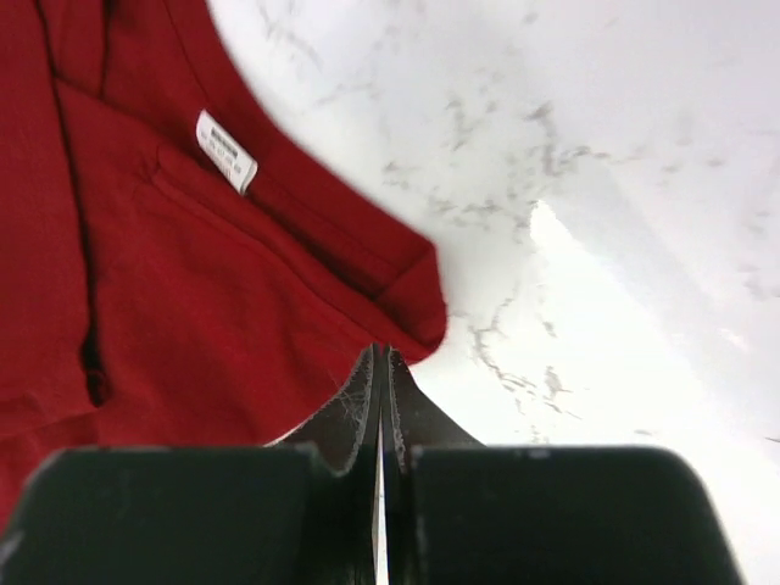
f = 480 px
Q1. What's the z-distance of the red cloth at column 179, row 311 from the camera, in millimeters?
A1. approximately 202 mm

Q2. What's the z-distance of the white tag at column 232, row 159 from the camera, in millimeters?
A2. approximately 179 mm

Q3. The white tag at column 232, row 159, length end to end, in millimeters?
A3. approximately 31 mm

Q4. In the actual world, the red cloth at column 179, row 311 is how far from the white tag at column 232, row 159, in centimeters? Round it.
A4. approximately 7 cm

